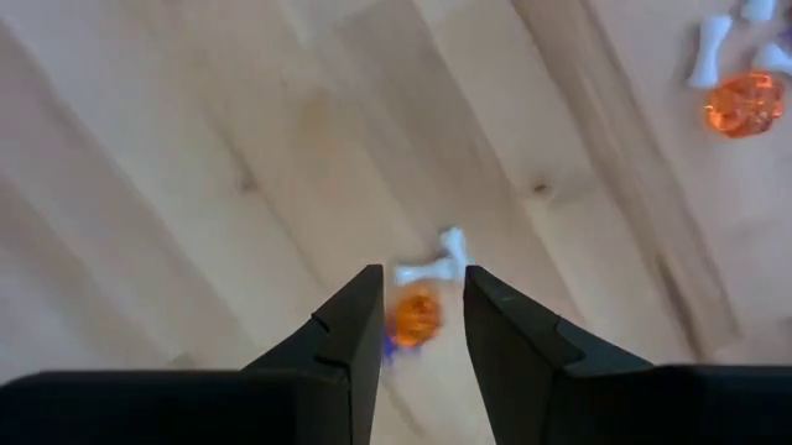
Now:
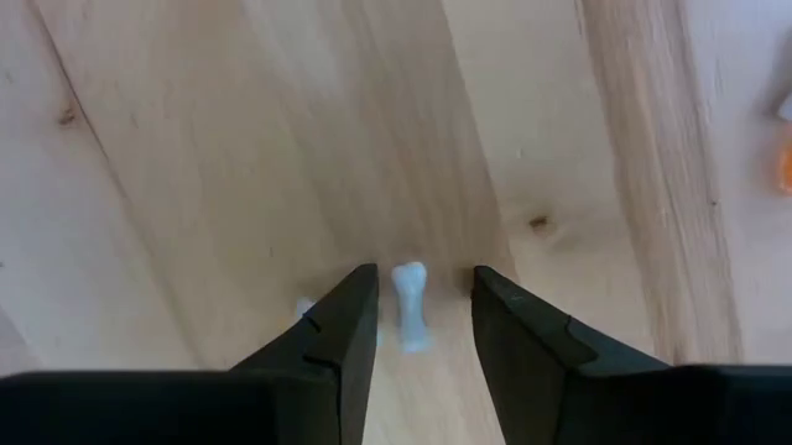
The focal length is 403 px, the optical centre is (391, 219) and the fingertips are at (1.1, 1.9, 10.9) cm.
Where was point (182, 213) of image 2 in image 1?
[318, 227]
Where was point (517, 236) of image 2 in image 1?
[529, 199]
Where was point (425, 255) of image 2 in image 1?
[465, 222]
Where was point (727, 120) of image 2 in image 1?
[654, 94]
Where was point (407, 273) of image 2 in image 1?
[451, 236]
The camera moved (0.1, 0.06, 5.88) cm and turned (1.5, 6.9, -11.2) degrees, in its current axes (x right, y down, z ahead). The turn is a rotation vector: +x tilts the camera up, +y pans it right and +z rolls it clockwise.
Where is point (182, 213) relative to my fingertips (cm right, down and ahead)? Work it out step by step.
Same point in image 1: (318, 227)
Lens distortion: small
With the camera's turn undone = (318, 227) rotated by (-1.5, -6.9, 11.2) degrees = (266, 218)
Parallax in x = 266 - 182 = 84 px
Pixels from centre = 266 - 391 = -125 px
Depth = (focal length * move right - pixels from centre * move ahead) / parallax = (403 * 0.1 - (-125) * 5.88) / 84 = (40.3 - (-735)) / 84 = 775.3 / 84 = 9.2 cm
Right of the camera = (x - centre x) * depth / focal length = (182 - 391) * 9.2 / 403 = -4.8 cm
Down from the camera = (y - centre y) * depth / focal length = (213 - 219) * 9.2 / 403 = -0.1 cm
Offset = (right, down, depth) - fingertips = (-4.8, -0.1, 9.2) - (1.1, 1.9, 10.9) = (-5.9, -2.0, -1.7) cm
Is that point where the fingertips would close? no
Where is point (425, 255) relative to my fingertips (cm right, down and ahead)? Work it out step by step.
Same point in image 1: (465, 222)
Lens distortion: small, but the point shifts too little to triangulate reliably
Depth by eye ~ 10.6 cm
Right of the camera = (x - centre x) * depth / focal length = (425 - 391) * 10.6 / 403 = 0.9 cm
Down from the camera = (y - centre y) * depth / focal length = (255 - 219) * 10.6 / 403 = 0.9 cm
Offset = (right, down, depth) - fingertips = (0.9, 0.9, 10.6) - (1.1, 1.9, 10.9) = (-0.2, -1.0, -0.3) cm
Is that point where the fingertips would close? yes
